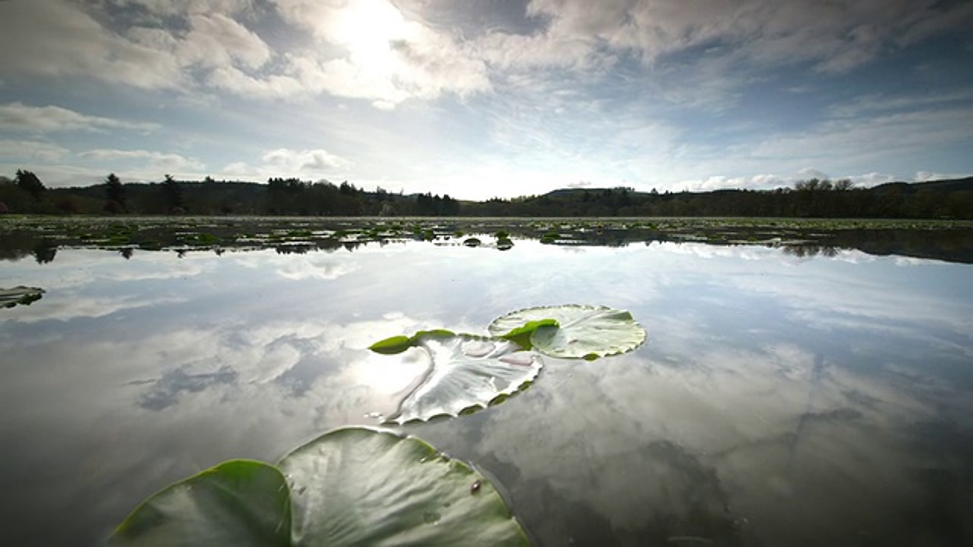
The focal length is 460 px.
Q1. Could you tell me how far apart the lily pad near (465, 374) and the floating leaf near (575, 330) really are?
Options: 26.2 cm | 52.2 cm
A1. 26.2 cm

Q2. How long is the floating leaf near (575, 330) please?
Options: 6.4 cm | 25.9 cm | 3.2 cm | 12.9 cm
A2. 25.9 cm

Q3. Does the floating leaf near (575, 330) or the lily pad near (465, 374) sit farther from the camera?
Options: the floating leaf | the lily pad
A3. the floating leaf

